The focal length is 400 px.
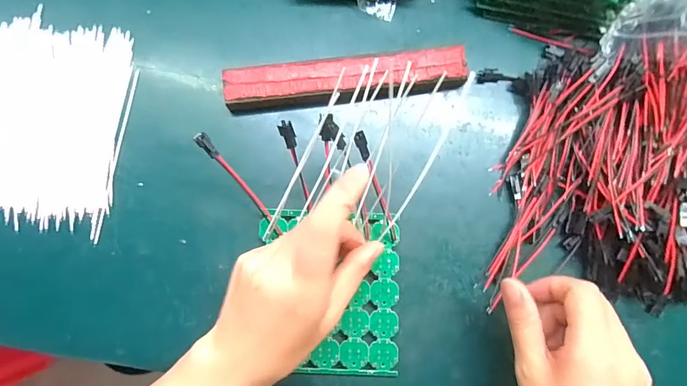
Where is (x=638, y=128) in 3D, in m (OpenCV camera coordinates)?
(0.215, -0.047, 0.297)

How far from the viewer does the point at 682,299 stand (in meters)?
0.31

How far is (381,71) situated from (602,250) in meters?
0.22

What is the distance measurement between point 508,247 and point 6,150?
1.339 ft

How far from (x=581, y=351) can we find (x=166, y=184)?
0.997 ft

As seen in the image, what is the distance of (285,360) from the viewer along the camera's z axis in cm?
23.2

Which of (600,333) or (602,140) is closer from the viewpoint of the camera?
(600,333)

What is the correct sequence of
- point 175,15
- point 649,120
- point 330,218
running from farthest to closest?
point 175,15
point 649,120
point 330,218

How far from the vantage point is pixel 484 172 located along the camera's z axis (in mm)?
330

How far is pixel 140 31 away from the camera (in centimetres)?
32.8

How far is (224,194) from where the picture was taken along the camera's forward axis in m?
0.31

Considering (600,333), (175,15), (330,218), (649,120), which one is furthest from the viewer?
(175,15)

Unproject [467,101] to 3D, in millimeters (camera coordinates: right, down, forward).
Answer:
(103, -76, 335)

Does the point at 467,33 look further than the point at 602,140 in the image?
Yes

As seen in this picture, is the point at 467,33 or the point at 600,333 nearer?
the point at 600,333

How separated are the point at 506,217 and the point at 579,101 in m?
0.11

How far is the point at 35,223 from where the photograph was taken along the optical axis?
0.990ft

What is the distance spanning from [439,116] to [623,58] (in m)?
0.14

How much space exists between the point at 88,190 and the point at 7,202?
6.3cm

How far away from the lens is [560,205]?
0.32 meters

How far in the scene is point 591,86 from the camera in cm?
31.1

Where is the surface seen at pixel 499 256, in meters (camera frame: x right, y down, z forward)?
(0.123, 0.050, 0.317)

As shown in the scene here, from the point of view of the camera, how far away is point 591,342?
0.23m
